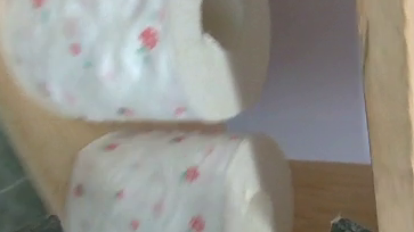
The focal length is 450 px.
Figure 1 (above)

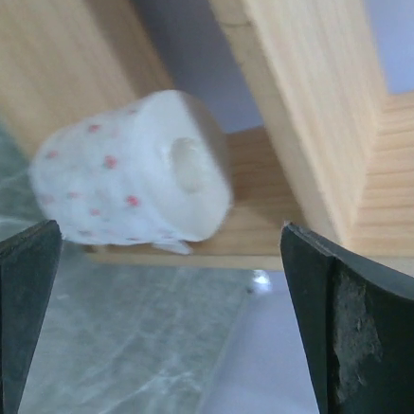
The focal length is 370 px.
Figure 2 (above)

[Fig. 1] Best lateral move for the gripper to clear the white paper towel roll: right.
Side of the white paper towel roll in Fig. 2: left.
